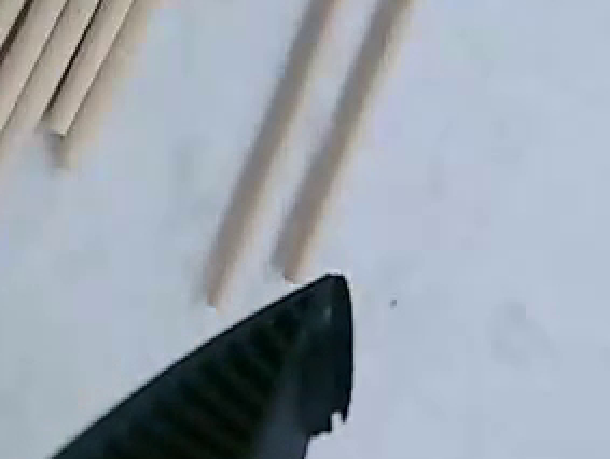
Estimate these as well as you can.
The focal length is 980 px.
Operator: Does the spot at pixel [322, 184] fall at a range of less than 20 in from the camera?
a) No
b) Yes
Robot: b
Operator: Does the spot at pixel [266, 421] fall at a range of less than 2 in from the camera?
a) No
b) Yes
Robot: a
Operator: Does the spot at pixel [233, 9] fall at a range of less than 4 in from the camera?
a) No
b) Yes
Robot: a
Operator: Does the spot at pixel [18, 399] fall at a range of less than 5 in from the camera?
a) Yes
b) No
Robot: b
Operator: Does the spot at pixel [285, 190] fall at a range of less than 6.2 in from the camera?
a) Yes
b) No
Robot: b
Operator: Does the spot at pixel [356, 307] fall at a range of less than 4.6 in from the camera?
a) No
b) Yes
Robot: a
